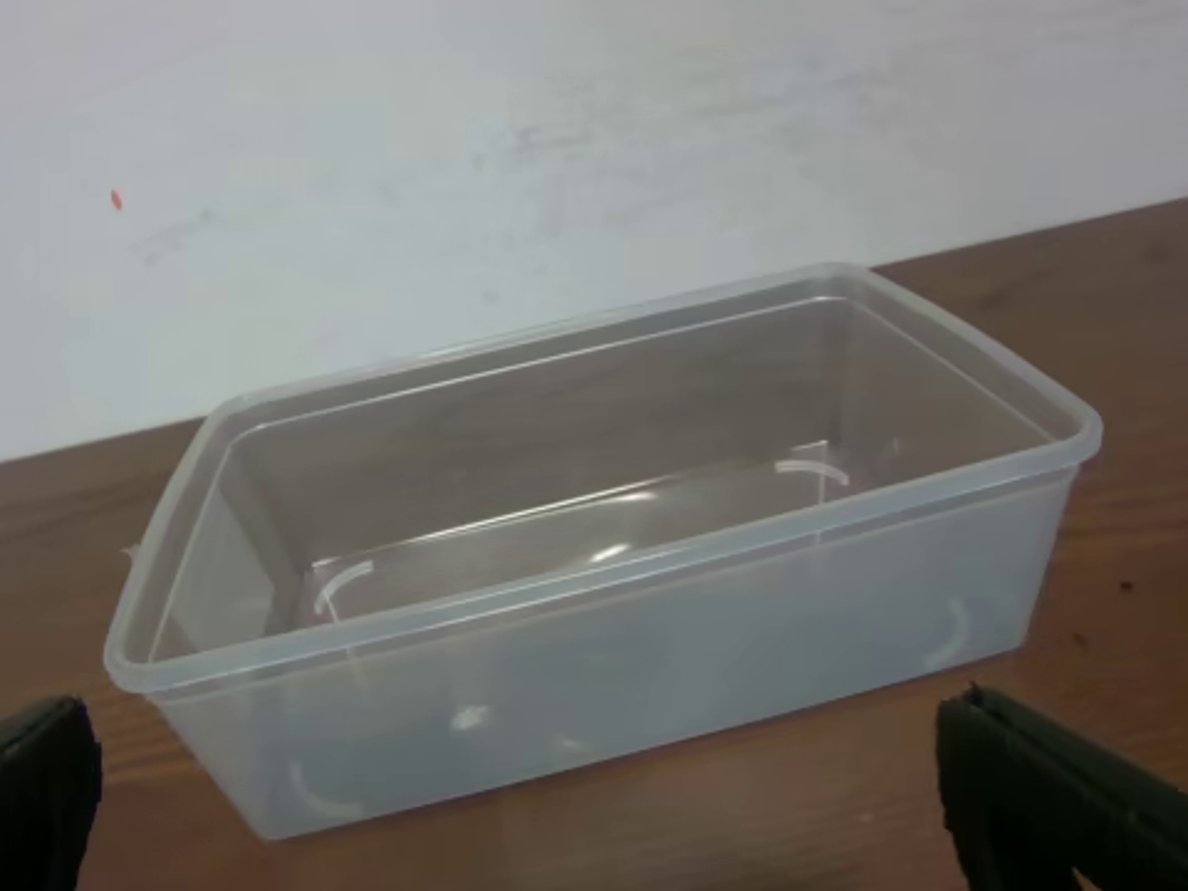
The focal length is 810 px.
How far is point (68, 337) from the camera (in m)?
0.57
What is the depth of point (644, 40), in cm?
53.8
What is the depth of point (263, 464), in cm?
39.1
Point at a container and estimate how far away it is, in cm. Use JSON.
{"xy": [535, 553], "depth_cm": 40.3}
